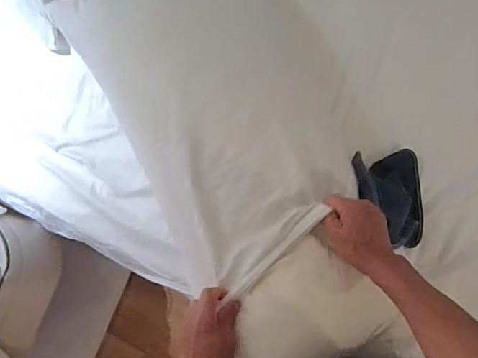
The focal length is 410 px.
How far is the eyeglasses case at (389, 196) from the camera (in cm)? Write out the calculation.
Edge pixels: (400, 149), (411, 248)
Real size ≈ 17.5 cm
Size in the image = √((411 - 400)² + (248 - 149)²) = 100 px
Depth = focal length × real size / size in the image = 410 × 17.5 / 100 = 71.8 cm
